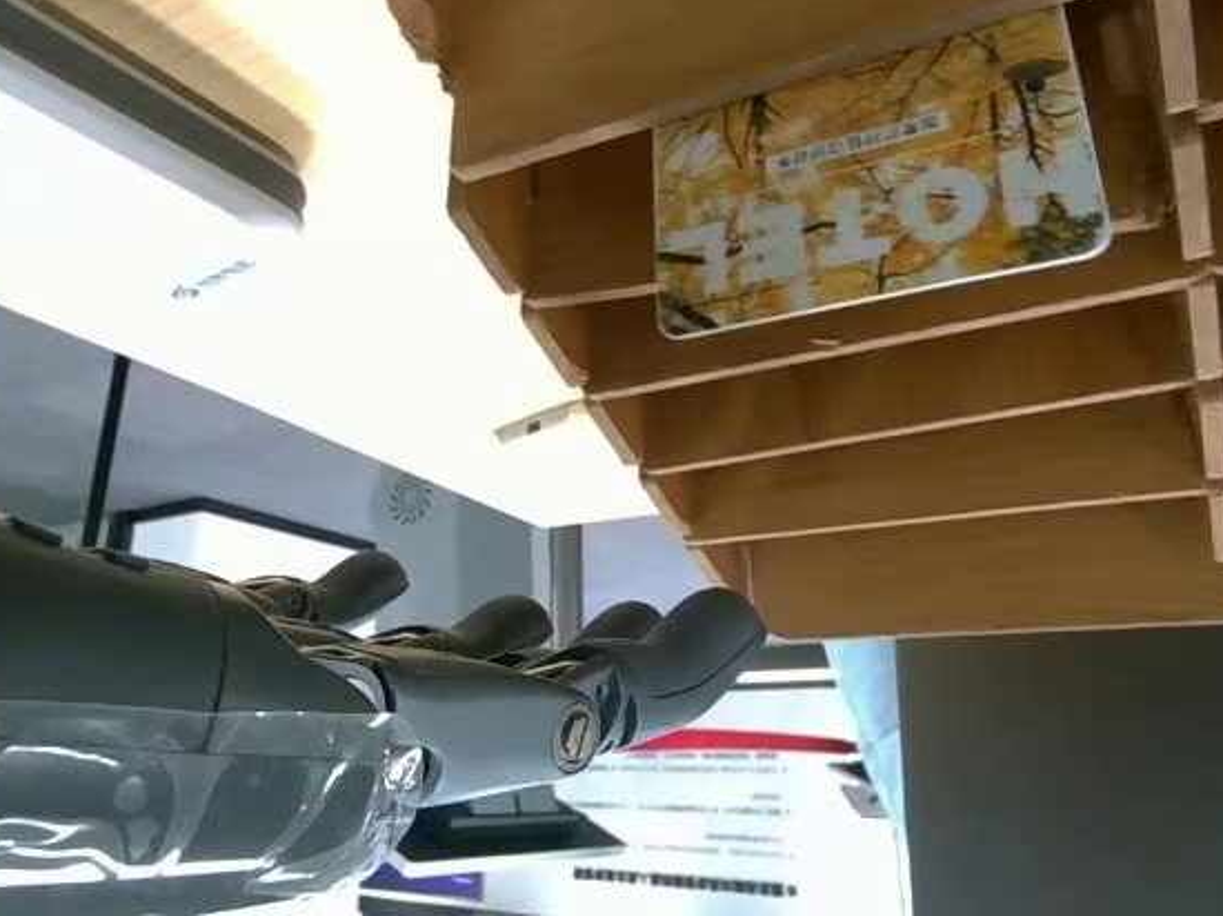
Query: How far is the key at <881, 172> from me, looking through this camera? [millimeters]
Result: Approximately 122 millimeters.
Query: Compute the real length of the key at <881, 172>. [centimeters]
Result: Approximately 5.4 centimeters.
